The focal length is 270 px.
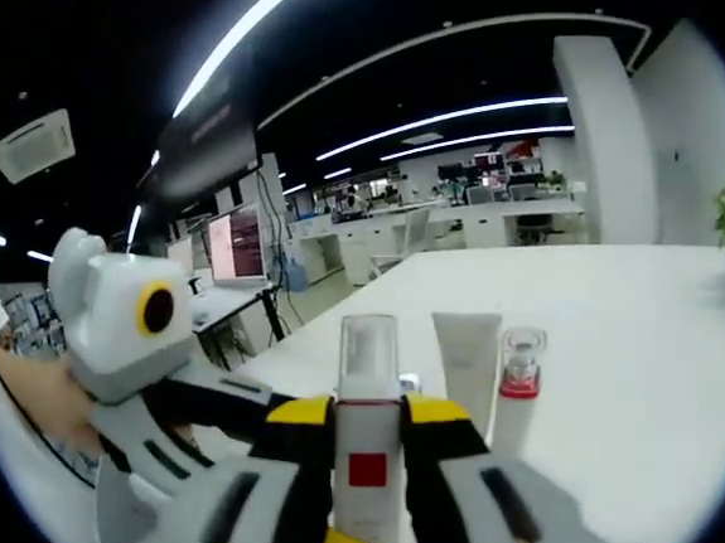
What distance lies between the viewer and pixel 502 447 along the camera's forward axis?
19.1 cm

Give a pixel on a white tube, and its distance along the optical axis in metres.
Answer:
(467, 365), 0.205 metres

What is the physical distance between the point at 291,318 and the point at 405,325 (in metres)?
2.367

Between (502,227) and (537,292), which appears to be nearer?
(537,292)

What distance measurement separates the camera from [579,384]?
0.846ft

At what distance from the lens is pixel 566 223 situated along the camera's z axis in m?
2.538

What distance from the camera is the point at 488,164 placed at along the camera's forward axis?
422.5 cm

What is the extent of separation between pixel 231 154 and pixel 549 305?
2.681 ft

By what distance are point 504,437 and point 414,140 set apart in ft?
18.546

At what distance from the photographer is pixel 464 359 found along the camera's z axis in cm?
20.5

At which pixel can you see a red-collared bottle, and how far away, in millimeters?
(516,387), 173 millimeters

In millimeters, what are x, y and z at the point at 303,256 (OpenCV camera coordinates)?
(-854, -220, 3748)

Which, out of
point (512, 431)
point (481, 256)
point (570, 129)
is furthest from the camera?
point (570, 129)

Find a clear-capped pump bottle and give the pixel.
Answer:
(368, 462)

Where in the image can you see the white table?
(626, 355)

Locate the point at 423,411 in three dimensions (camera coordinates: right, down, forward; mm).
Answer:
(22, 52, 86)

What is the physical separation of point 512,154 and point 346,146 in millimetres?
3449

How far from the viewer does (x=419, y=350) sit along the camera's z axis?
18.94 inches

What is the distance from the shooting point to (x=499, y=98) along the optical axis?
3.305 metres

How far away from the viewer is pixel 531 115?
3845mm

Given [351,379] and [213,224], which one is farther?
[213,224]
